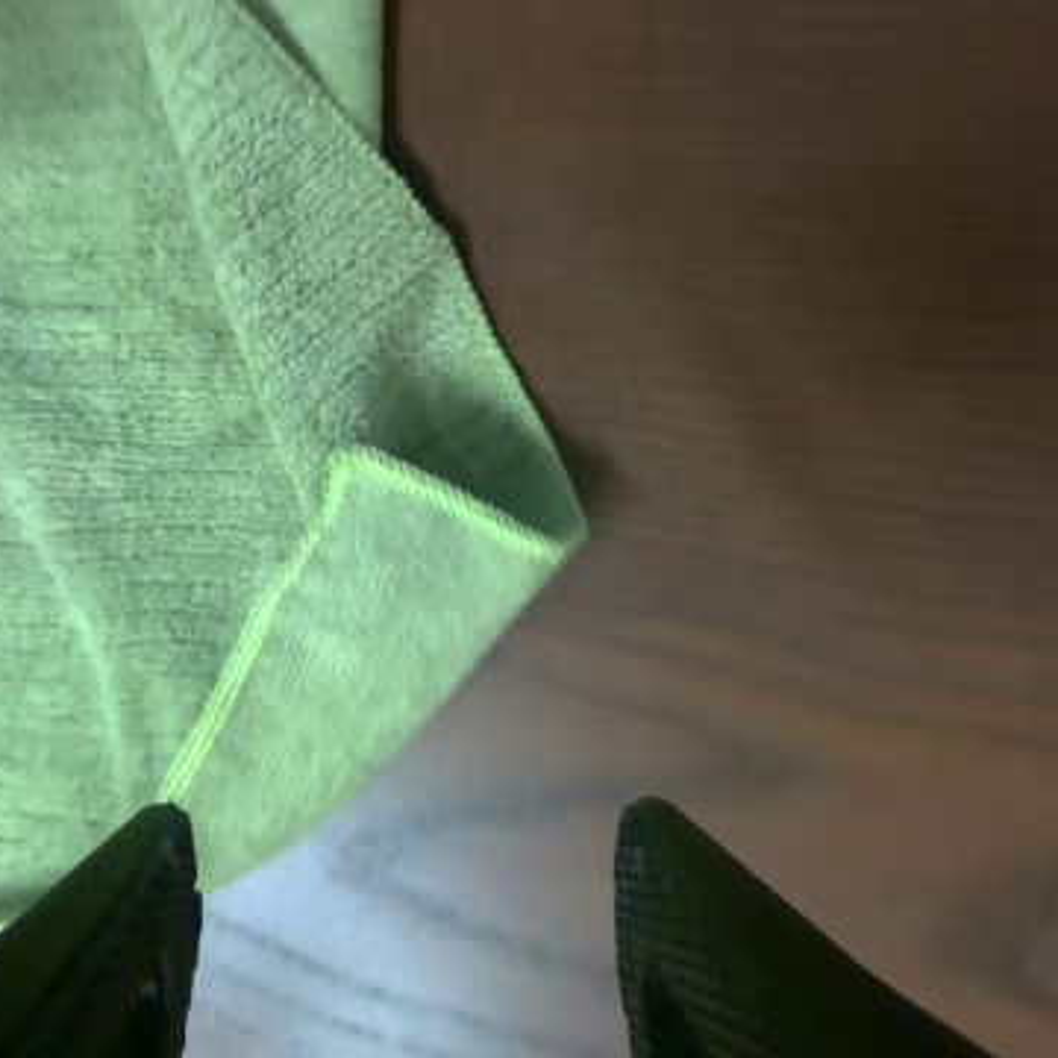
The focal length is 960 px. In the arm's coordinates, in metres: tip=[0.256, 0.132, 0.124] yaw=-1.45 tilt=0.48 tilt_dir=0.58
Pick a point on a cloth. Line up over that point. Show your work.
Cloth: at (130, 518)
Spot straight below the gripper: (525, 669)
Gap right in the picture ≈ -0.103 m
Gap up in the picture ≈ 0.036 m
Picture right, in the arm's axes = (cos(yaw), sin(yaw)) = (cos(-1.45), sin(-1.45)) = (0.121, -0.993)
Picture up, in the arm's axes = (-sin(yaw), cos(yaw)) = (0.993, 0.121)
Move = gap right × picture right + gap up × picture up = -0.103 × (0.121, -0.993) + 0.036 × (0.993, 0.121) = (0.023, 0.107) m
New position = tip + move = (0.256, 0.132) + (0.023, 0.107) = (0.279, 0.239) m
Distance to move = √(0.023² + 0.107²) = 0.109 m
Lined up to begin with (within 0.02 m)? 0.109 ≥ 0.02, so no
